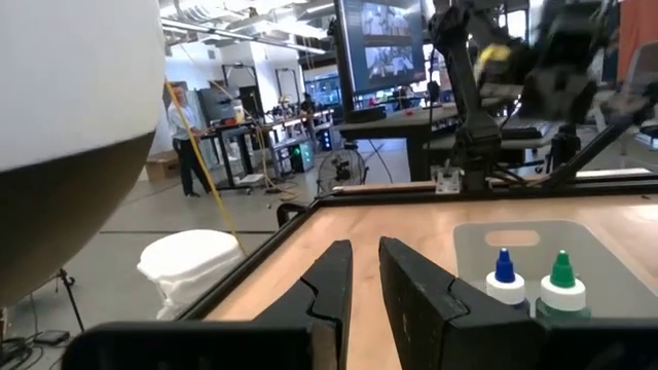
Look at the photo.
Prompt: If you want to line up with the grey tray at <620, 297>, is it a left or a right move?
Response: Right

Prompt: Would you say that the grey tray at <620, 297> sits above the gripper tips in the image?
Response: No

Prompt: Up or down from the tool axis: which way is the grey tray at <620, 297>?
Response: Down

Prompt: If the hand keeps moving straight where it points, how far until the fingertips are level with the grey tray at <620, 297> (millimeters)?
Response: 138mm

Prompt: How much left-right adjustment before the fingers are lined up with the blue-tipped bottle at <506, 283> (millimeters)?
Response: Right by 122mm

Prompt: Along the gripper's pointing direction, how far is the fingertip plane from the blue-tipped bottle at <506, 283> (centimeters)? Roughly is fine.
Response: 12cm

